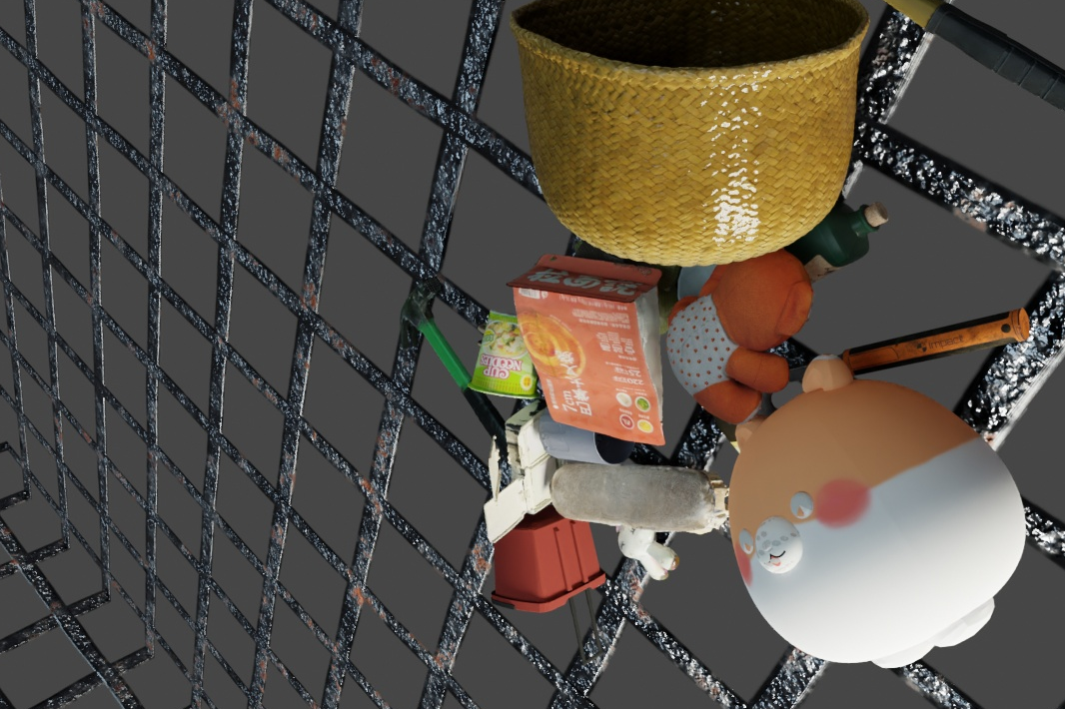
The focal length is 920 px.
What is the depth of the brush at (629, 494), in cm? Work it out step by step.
Opposite edges: (550, 492), (726, 503)
Physical size parallel to the image plane ~ 22.9 cm
Size in the image = sqrt((726 - 550)**2 + (503 - 492)**2) = 176 px
Distance from the camera = focal length * physical size / size in the image = 920 * 22.9 / 176 = 119.7 cm
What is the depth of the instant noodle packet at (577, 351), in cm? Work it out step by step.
Opposite edges: (593, 259), (594, 433)
Physical size parallel to the image plane ~ 20.2 cm
Size in the image = sqrt((594 - 593)**2 + (433 - 259)**2) = 174 px
Distance from the camera = focal length * physical size / size in the image = 920 * 20.2 / 174 = 106.8 cm
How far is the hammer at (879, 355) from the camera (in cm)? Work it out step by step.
Opposite edges: (763, 397), (1030, 318)
Physical size parallel to the image plane ~ 28.6 cm
Size in the image = sqrt((1030 - 763)**2 + (397 - 318)**2) = 278 px
Distance from the camera = focal length * physical size / size in the image = 920 * 28.6 / 278 = 94.6 cm
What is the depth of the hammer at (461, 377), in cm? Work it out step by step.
Opposite edges: (416, 285), (503, 461)
Physical size parallel to the image plane ~ 29.4 cm
Size in the image = sqrt((503 - 416)**2 + (461 - 285)**2) = 196 px
Distance from the camera = focal length * physical size / size in the image = 920 * 29.4 / 196 = 138.0 cm
